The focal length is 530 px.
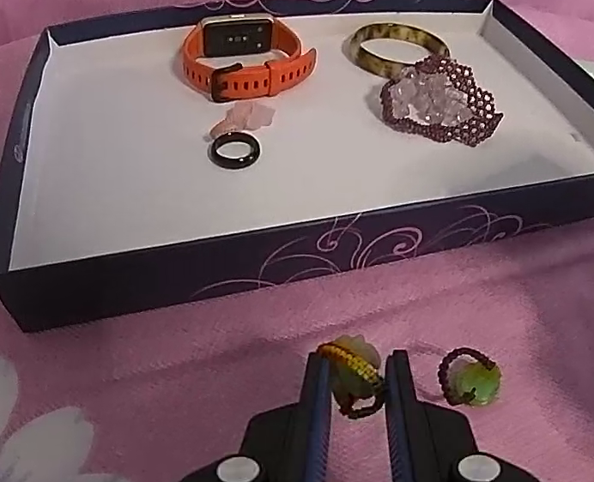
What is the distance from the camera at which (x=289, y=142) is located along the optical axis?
241 mm

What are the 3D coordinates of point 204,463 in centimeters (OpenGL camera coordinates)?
(-2.8, -6.4, -14.2)

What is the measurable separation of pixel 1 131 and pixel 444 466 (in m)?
0.26

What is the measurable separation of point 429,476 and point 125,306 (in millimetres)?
123

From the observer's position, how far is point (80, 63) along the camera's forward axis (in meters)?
0.28

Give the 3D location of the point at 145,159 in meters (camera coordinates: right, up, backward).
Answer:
(-0.068, 0.036, -0.228)

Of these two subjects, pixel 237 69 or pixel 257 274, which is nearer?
pixel 257 274

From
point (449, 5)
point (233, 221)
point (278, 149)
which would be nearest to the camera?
point (233, 221)

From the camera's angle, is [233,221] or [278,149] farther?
[278,149]

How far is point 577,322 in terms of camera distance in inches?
7.08

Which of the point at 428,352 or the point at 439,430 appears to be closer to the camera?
the point at 439,430

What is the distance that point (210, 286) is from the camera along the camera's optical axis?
176 mm

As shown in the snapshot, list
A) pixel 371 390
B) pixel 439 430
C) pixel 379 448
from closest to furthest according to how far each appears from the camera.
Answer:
1. pixel 439 430
2. pixel 371 390
3. pixel 379 448

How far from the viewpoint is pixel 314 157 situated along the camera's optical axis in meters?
0.23

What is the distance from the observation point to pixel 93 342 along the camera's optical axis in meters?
0.17

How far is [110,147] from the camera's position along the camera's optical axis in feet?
0.76

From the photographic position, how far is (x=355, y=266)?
0.624 feet

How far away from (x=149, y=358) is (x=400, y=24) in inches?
10.32

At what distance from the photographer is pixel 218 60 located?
0.29 metres

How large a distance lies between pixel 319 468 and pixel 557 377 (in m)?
0.12

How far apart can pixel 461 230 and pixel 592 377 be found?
0.07 meters

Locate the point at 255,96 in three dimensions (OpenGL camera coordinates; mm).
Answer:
(-22, 74, -263)

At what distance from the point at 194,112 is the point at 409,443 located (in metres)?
0.21
